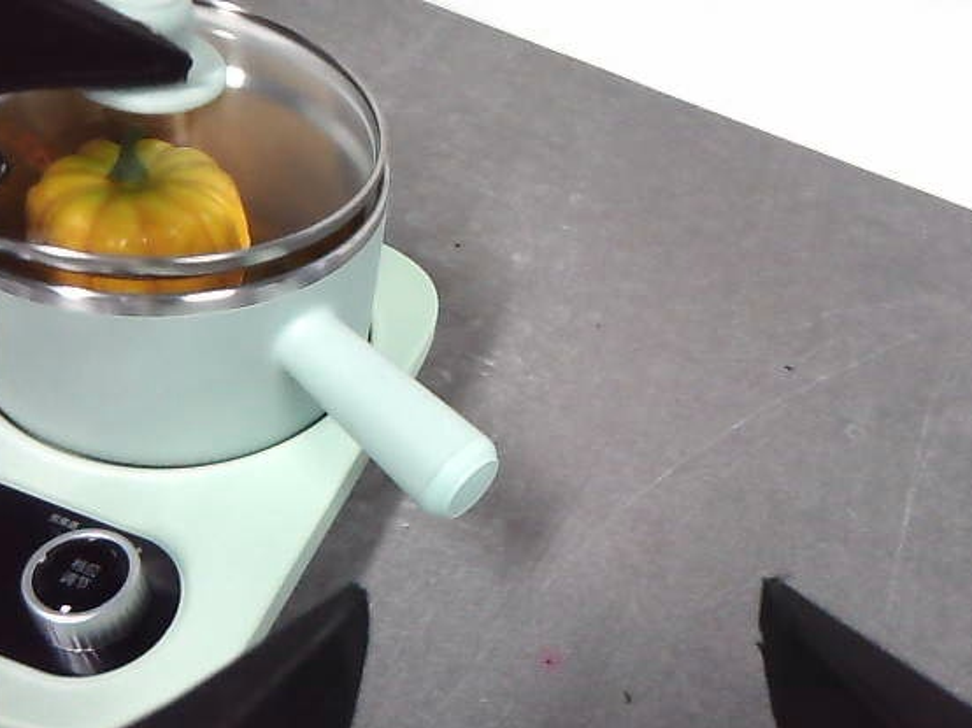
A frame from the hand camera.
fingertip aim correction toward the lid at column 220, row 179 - Left: 14 centimeters / up: 5 centimeters.
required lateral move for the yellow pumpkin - Left.
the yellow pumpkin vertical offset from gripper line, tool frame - Up: 4 centimeters.
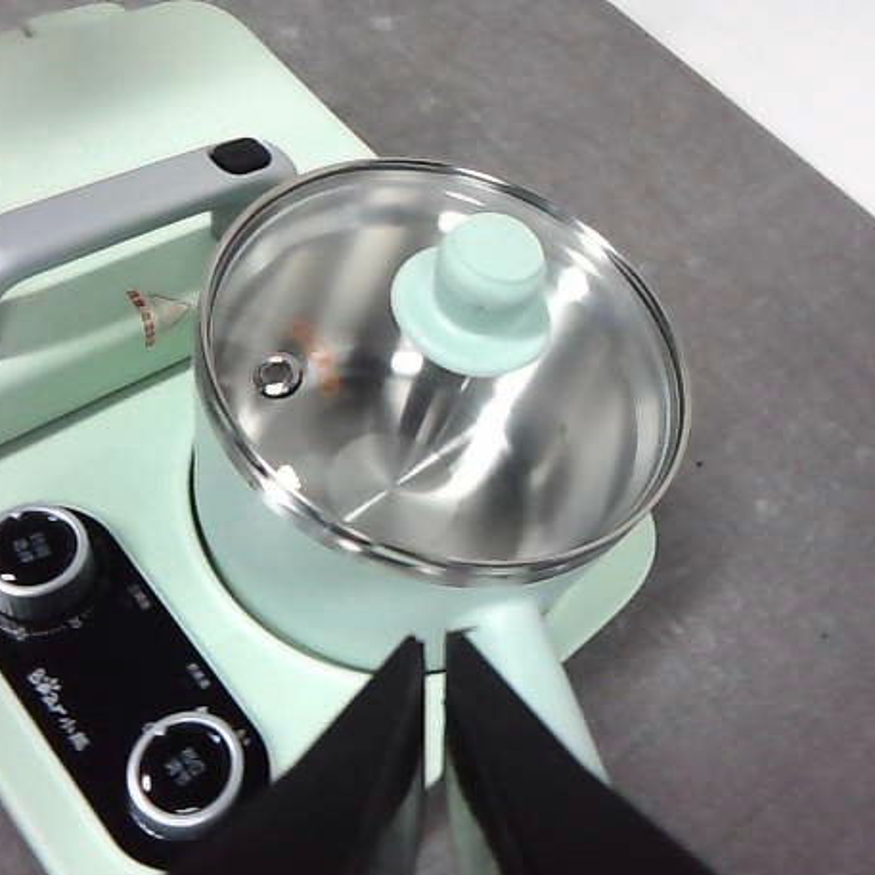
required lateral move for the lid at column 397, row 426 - Left.
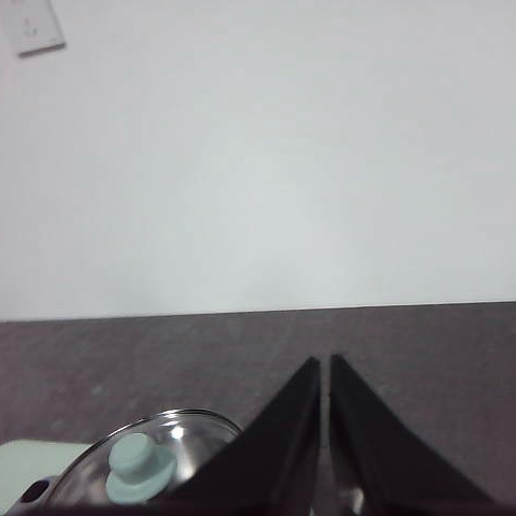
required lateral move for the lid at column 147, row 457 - Left.
